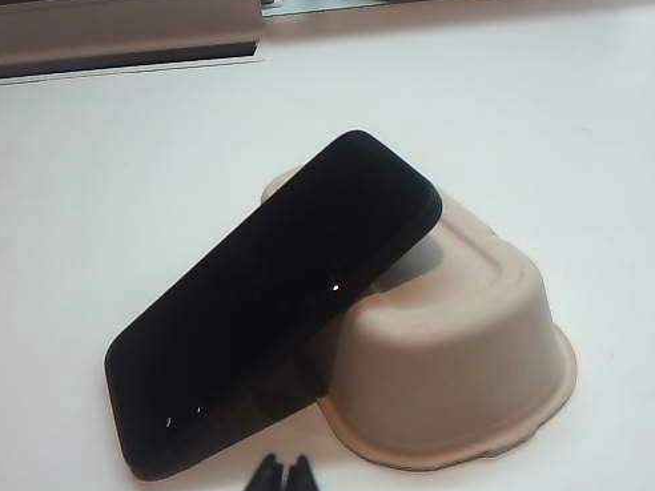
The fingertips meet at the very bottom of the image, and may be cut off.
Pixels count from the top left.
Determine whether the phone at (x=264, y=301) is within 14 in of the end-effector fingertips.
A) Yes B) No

A

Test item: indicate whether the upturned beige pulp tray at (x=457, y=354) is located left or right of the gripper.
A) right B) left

A

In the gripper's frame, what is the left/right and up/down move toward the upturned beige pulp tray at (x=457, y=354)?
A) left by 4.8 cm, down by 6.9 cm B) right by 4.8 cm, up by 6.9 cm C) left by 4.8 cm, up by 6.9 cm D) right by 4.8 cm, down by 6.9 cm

D

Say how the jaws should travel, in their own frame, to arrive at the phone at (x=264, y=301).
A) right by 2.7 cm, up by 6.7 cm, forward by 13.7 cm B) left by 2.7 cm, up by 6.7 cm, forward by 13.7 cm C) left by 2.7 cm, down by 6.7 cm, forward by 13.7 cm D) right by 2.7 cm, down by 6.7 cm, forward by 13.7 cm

C

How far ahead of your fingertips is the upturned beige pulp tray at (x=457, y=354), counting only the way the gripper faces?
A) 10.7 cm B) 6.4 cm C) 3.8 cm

A

